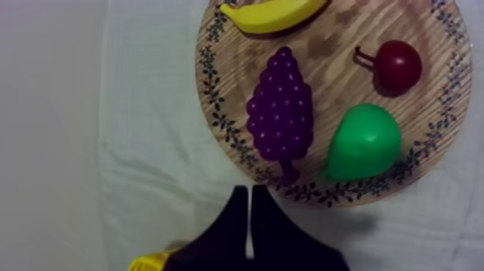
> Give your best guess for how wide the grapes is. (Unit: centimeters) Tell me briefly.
Somewhere near 6.5 cm.
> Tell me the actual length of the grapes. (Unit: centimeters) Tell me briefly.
around 12.0 cm
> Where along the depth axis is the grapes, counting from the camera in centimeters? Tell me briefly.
Depth: 26.6 cm.
